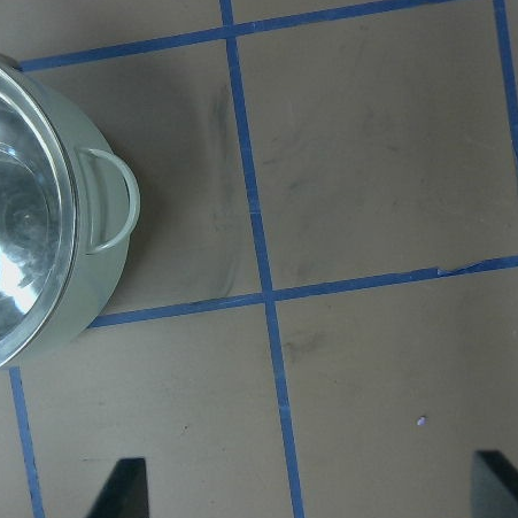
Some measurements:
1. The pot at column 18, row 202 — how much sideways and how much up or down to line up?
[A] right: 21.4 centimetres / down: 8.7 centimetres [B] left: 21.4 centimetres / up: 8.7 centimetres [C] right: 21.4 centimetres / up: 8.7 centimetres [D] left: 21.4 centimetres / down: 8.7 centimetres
B
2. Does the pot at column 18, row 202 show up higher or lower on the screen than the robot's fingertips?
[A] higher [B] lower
A
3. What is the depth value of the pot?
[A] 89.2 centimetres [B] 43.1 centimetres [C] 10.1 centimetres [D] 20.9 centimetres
B
